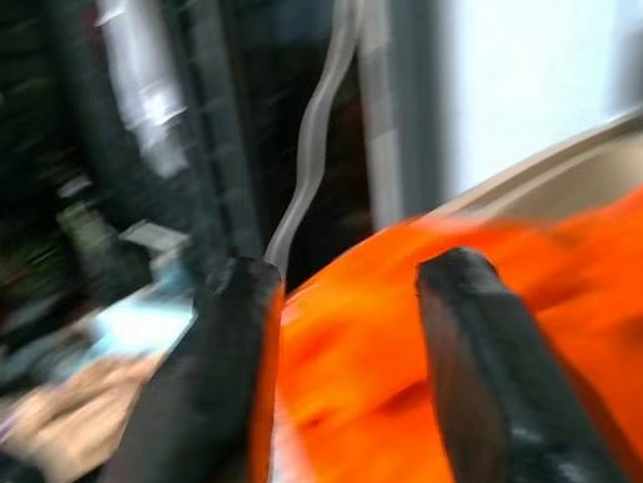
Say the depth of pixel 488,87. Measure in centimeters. ~72.3 cm
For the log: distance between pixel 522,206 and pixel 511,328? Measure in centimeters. ~29.0 cm
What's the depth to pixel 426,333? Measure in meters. ~0.092 m
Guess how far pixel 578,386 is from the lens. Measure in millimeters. ~62 mm
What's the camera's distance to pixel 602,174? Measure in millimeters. ~368 mm
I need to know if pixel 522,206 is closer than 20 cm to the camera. nope
